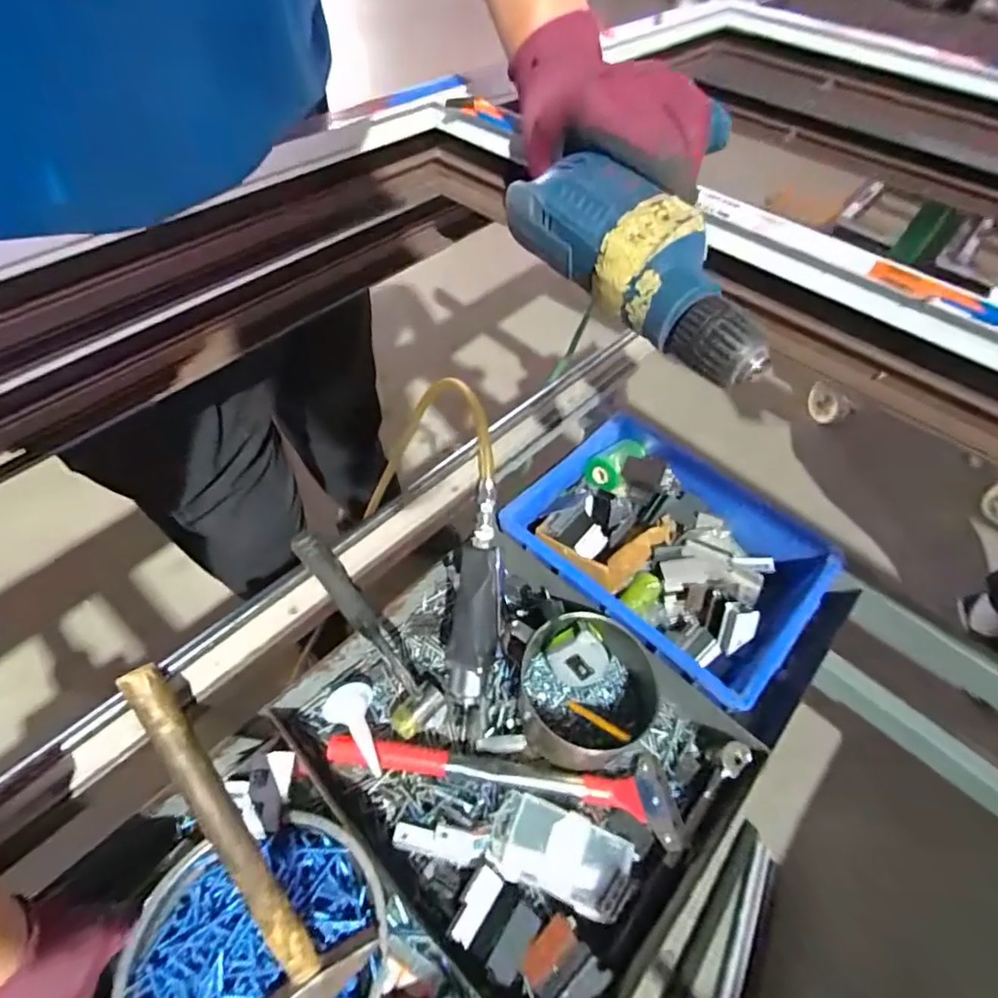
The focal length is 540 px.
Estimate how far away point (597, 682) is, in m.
0.561
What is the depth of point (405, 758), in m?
0.549
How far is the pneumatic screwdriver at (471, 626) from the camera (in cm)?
59.2
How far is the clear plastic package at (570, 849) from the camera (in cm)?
54.1
